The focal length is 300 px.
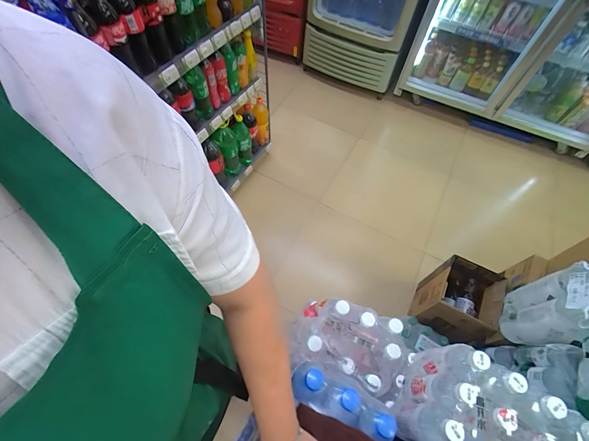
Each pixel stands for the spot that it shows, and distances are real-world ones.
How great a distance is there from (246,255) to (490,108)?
2.225 m

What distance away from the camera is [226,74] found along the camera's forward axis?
1.266m

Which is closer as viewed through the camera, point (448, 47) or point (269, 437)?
point (269, 437)

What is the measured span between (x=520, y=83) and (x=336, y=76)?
1225 millimetres

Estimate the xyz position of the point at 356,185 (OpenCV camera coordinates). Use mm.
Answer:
(352, -198, 1682)

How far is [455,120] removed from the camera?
7.011ft

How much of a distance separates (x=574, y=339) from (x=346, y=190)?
3.732ft

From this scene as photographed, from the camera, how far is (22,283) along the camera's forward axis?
14.2 centimetres

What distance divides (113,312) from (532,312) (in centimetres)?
103.4

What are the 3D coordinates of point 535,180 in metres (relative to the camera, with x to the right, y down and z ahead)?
(1.775, -0.296, 2.188)

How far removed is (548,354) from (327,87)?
2.127 m

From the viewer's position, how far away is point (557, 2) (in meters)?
1.450

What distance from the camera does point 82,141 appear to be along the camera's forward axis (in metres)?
0.149

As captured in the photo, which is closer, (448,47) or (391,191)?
(391,191)

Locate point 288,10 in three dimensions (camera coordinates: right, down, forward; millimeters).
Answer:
(-43, -1542, 2170)

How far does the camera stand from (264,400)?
1.231ft

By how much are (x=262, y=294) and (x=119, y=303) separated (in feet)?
0.639

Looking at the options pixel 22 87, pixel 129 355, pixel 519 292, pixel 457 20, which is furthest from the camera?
pixel 457 20

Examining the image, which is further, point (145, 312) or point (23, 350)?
point (145, 312)

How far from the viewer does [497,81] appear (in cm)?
193.5

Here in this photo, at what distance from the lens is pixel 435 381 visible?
1.838 ft

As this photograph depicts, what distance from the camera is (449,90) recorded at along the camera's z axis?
1.997 metres

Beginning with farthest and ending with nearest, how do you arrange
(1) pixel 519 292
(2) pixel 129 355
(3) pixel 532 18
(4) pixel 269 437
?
1. (3) pixel 532 18
2. (1) pixel 519 292
3. (4) pixel 269 437
4. (2) pixel 129 355
